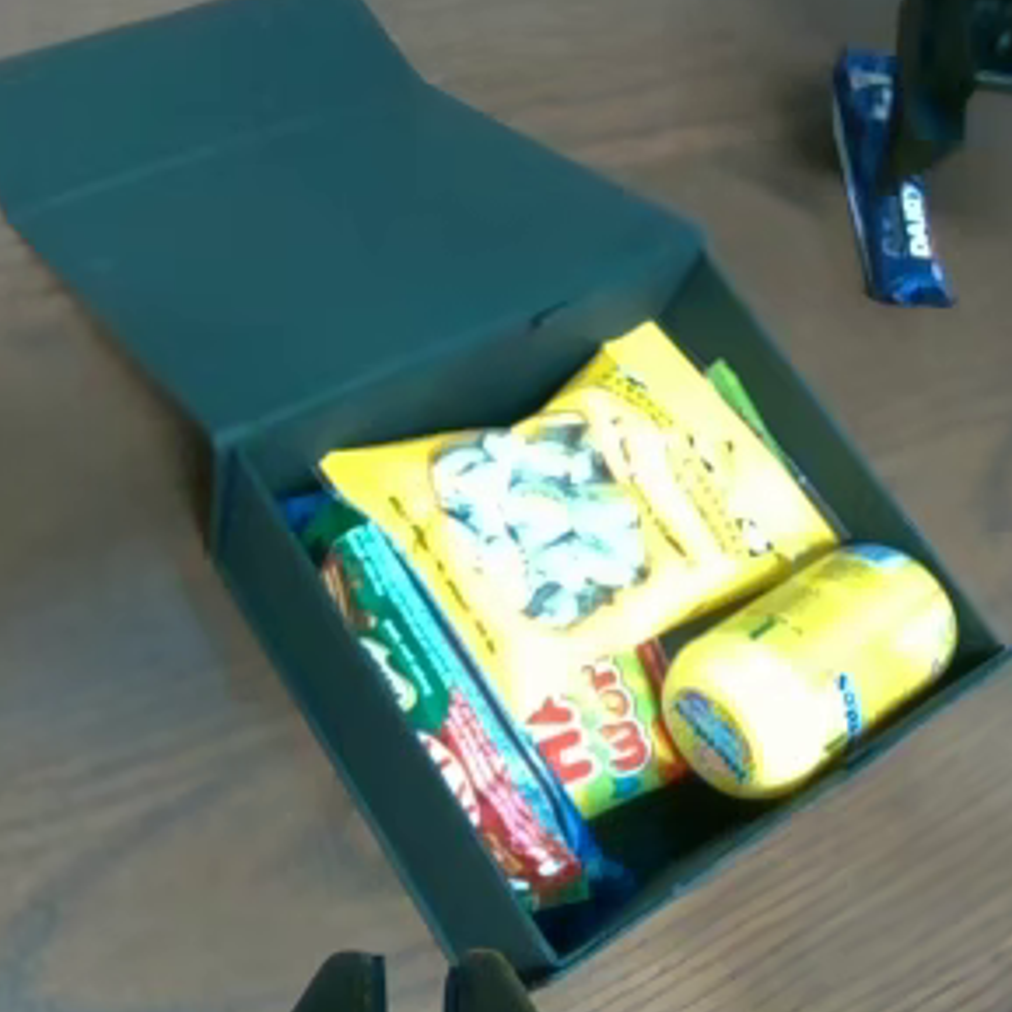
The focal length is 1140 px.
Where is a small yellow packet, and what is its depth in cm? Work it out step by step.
Position in the image: (590, 520)
Opposite edges: (533, 415), (647, 640)
Size in pixels = √((647 − 533)² + (640 − 415)²) = 252 px
Physical size ≈ 9.0 cm
Distance from the camera = focal length × physical size ÷ size in pixels = 1140 × 9.0 ÷ 252 = 40.7 cm
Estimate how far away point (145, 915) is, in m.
0.365
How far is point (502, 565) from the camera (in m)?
0.375
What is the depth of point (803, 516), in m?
0.415
